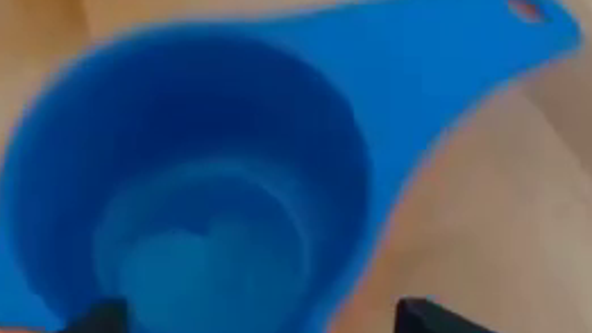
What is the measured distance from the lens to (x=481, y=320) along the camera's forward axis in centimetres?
19.7

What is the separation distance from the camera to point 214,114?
0.193 metres

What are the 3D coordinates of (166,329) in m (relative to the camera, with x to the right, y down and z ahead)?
(-0.034, 0.043, 0.189)

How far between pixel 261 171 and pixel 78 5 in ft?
0.320

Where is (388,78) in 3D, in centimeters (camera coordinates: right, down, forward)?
(2.1, -2.0, 17.7)

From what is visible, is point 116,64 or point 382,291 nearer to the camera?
point 116,64

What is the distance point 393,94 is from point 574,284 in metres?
0.074

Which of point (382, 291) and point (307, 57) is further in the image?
point (382, 291)

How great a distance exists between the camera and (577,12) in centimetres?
24.3

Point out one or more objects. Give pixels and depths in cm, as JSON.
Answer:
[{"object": "blue cup", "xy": [189, 218], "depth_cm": 20.3}]

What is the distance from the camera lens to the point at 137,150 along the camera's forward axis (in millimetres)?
195

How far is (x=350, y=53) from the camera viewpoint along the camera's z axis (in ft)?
0.580

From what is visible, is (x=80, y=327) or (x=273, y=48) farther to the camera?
(x=273, y=48)

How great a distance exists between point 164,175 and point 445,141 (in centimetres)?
8.3

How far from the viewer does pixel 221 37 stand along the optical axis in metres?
0.172

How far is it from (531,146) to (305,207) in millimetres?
71

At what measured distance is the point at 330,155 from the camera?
185 millimetres

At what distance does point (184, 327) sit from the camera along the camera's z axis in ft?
0.622
